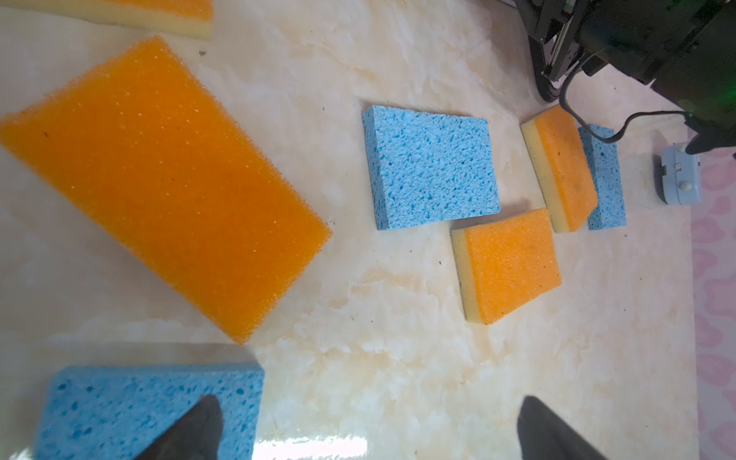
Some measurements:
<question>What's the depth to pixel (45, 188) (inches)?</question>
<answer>4.9</answer>
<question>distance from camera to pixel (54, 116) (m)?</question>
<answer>0.113</answer>
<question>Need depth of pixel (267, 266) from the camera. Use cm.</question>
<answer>14.9</answer>
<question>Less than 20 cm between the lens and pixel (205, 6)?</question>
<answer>yes</answer>
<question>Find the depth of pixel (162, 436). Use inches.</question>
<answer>2.9</answer>
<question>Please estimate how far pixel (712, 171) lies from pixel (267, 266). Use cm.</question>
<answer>93.3</answer>
